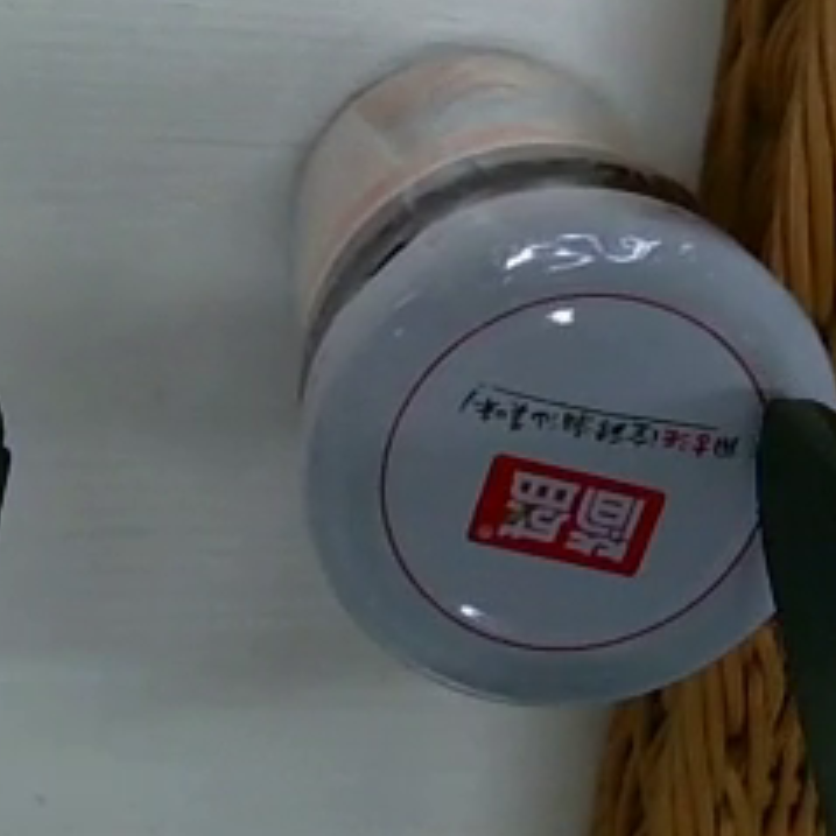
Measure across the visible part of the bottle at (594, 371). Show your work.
True size ≈ 5.8 cm
Edge pixels: (304, 385), (828, 361)
Apparent size = sqrt((828 - 304)^2 + (385 - 361)^2) = 525 px
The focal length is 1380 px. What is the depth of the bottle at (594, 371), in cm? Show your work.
Distance from the camera = focal length * true size / apparent size = 1380 * 5.8 / 525 = 15.2 cm
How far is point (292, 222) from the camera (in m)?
0.236
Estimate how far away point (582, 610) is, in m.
0.157
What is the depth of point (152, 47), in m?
0.224
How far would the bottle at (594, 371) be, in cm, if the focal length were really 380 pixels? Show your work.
Distance from the camera = focal length * true size / apparent size = 380 * 5.8 / 525 = 4.2 cm
